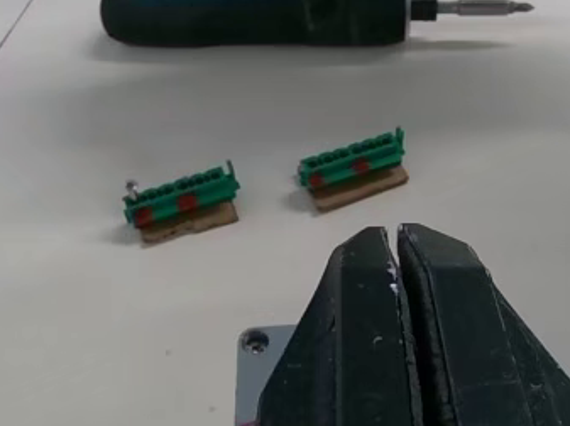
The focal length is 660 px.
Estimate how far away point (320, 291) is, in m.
0.08
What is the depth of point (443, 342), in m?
0.07
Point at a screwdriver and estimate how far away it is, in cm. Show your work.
Location: (161, 10)
Edges: (100, 10), (531, 7)
Size in the image = sqrt((531 - 100)^2 + (10 - 7)^2) = 431 px
Actual size ≈ 21.9 cm
Depth = focal length * actual size / size in the image = 660 * 21.9 / 431 = 33.5 cm
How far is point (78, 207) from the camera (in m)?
0.27
